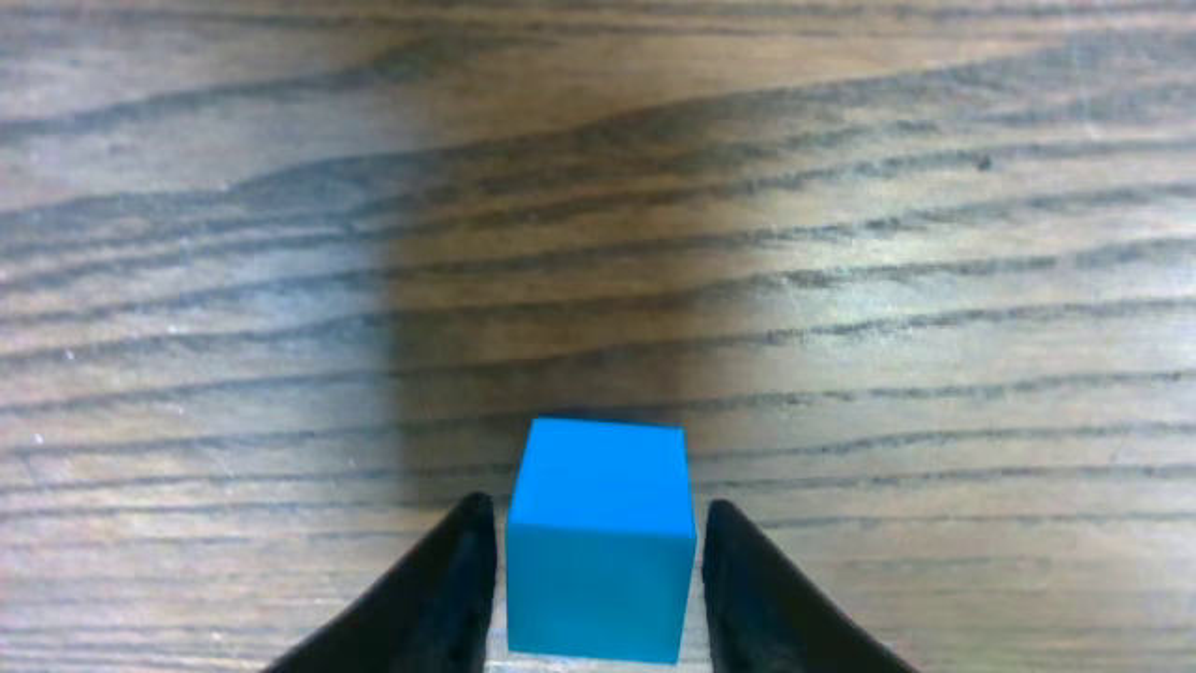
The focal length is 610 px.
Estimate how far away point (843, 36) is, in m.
0.079
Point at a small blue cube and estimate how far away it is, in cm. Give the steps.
Pixel: (600, 524)
Opposite edges: (507, 532), (693, 547)
Size in pixels = √((693 − 507)² + (547 − 532)²) = 187 px
True size ≈ 2.5 cm
Depth = focal length × true size ÷ size in pixels = 610 × 2.5 ÷ 187 = 8.2 cm
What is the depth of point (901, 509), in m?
0.109
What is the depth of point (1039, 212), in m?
0.087
